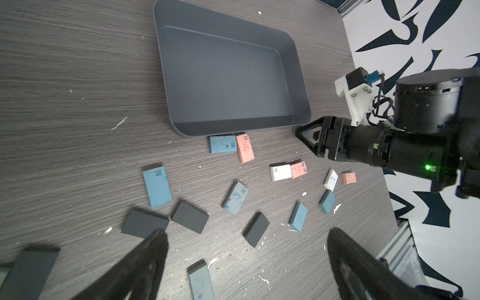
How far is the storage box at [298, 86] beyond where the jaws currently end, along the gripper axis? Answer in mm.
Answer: 317 mm
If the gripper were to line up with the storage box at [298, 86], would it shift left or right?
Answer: right
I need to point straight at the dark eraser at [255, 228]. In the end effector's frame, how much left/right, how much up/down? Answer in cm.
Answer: right 1.8 cm and down 14.7 cm
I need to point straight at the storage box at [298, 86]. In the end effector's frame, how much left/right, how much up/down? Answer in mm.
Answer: right 118 mm and up 29 mm
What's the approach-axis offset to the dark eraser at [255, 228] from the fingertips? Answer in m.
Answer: 0.122 m
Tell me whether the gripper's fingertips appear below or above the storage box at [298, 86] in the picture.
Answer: below
